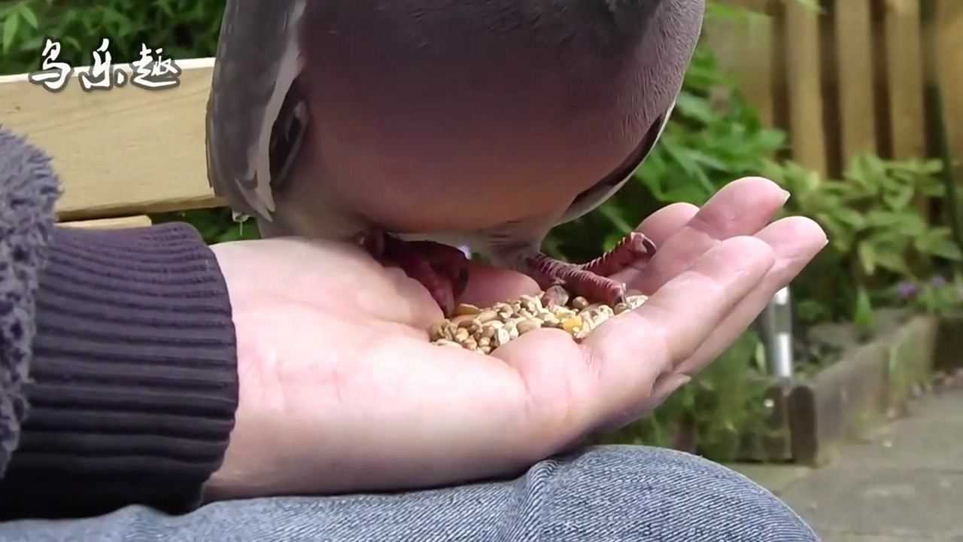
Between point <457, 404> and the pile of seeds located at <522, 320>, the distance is 9 centimeters.
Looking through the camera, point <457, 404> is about 40 centimeters away.
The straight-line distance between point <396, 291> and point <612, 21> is 10 centimeters.
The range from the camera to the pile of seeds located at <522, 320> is 49 centimeters.
